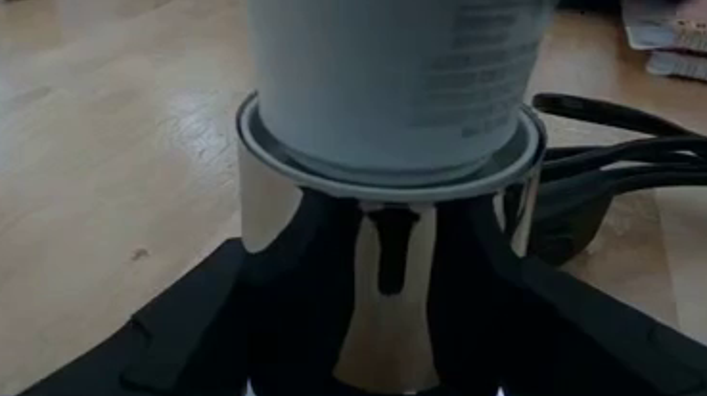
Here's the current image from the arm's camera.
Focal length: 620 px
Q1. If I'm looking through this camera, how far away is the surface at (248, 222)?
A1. About 8.3cm.

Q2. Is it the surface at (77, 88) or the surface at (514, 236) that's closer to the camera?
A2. The surface at (514, 236).

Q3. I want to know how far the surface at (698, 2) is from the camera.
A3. About 36.4cm.

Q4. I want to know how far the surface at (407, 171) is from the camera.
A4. About 7.3cm.

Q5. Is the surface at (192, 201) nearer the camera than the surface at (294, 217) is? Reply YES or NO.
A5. NO.

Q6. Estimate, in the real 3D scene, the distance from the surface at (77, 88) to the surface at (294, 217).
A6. About 24.9cm.

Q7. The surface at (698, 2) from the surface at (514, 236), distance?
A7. About 35.3cm.

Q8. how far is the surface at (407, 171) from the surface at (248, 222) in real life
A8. About 2.4cm.

